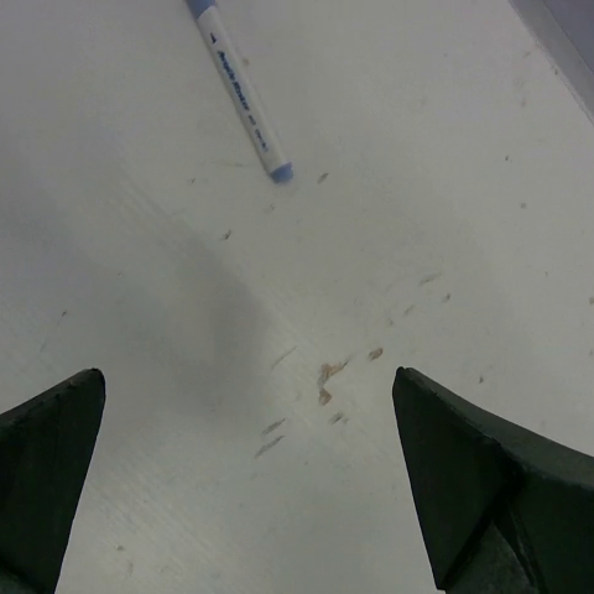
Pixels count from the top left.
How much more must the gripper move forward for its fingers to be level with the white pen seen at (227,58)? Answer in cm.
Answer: 17.5 centimetres
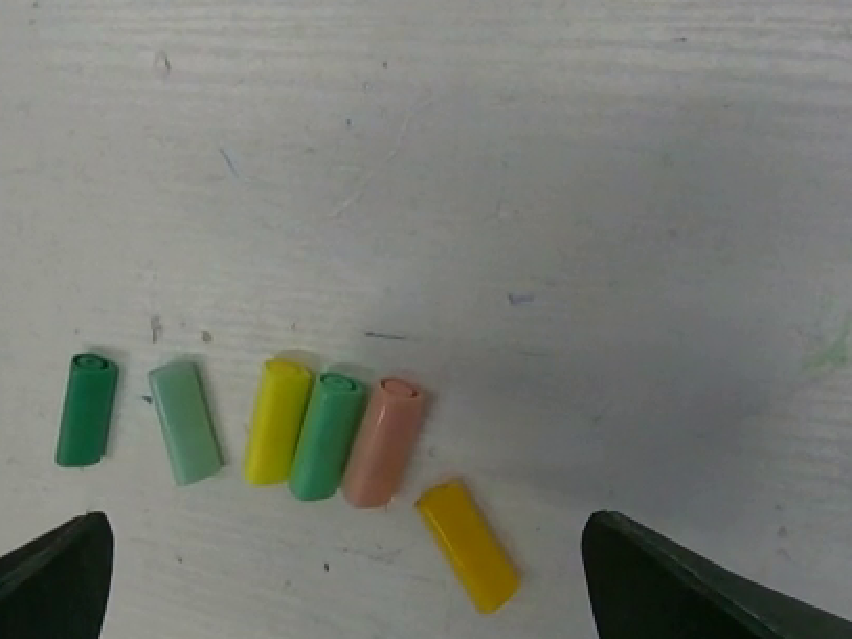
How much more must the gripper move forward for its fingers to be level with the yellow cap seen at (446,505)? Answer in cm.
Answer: 2.2 centimetres
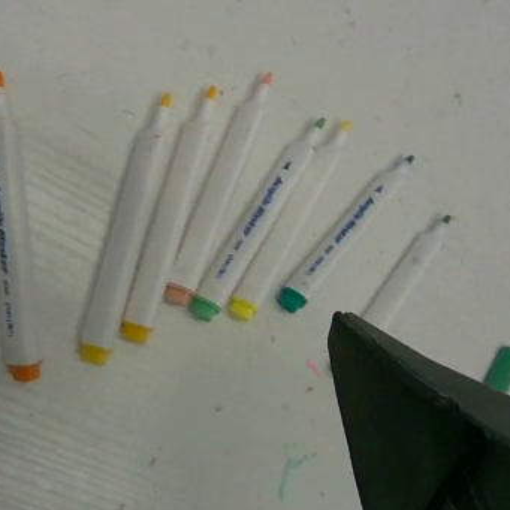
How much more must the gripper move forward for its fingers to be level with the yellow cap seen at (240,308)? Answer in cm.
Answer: 6.3 centimetres
